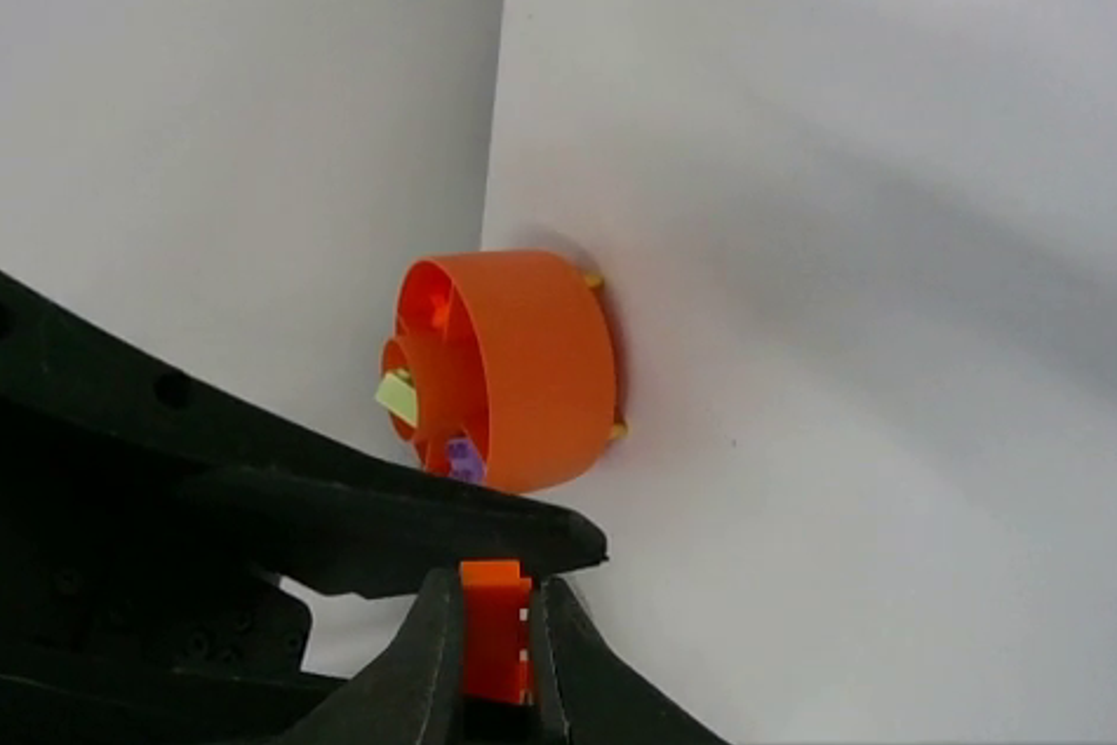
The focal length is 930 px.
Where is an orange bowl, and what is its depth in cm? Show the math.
Location: (516, 370)
Opposite edges: (384, 371), (617, 371)
Size in the image = 617 − 384 = 233 px
Real size ≈ 13.2 cm
Depth = focal length × real size / size in the image = 930 × 13.2 / 233 = 52.7 cm
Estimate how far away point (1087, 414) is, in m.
0.291
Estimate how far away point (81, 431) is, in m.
0.161
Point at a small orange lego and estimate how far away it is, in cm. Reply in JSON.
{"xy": [492, 631], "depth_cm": 14.1}
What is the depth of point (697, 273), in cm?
45.9
